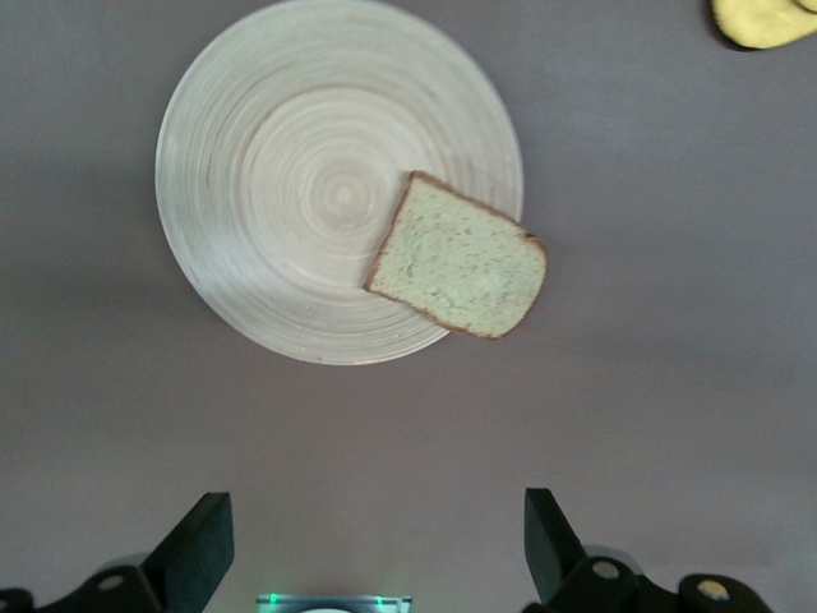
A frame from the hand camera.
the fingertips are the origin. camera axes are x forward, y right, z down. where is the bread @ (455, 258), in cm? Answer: 26.8, 4.7, -10.9
